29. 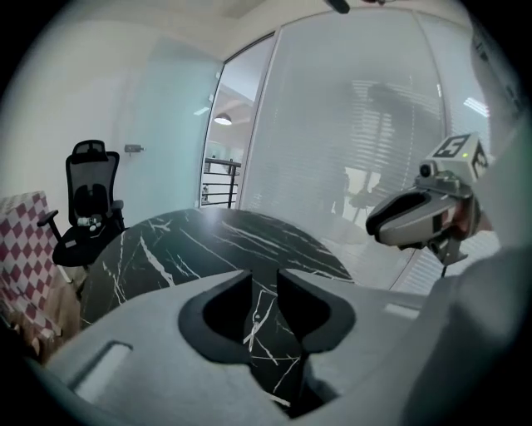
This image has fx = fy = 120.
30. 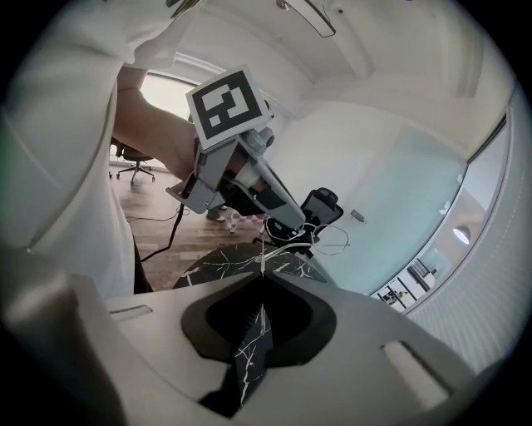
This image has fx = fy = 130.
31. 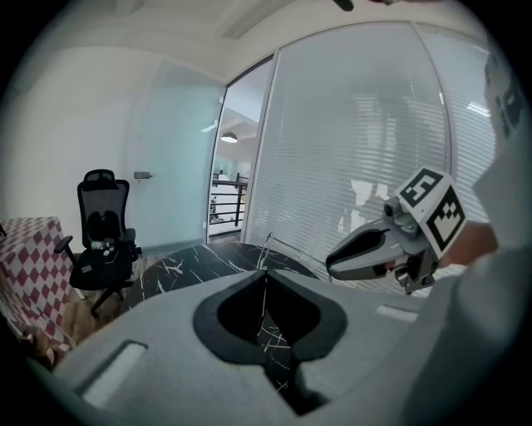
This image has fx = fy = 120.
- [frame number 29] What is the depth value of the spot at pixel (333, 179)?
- 55.0cm
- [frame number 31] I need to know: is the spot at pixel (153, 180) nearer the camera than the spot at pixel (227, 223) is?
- yes
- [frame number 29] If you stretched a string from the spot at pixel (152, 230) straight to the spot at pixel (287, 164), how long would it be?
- 71.2cm
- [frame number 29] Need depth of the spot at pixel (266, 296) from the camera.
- 25.9cm
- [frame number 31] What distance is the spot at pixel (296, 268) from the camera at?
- 59.8cm
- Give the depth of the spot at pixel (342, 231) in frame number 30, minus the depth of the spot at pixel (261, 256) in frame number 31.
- 78.4cm
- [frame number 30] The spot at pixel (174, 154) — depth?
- 11.5cm
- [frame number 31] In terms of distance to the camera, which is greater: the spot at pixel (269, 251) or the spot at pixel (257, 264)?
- the spot at pixel (269, 251)
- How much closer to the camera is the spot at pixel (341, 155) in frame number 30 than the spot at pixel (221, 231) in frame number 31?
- 70.9cm
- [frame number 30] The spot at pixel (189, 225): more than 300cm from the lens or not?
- no
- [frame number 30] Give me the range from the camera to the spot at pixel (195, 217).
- 162.4cm
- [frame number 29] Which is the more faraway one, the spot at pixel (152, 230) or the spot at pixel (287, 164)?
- the spot at pixel (287, 164)
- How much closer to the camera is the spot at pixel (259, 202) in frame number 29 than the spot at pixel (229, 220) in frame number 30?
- 89.3cm
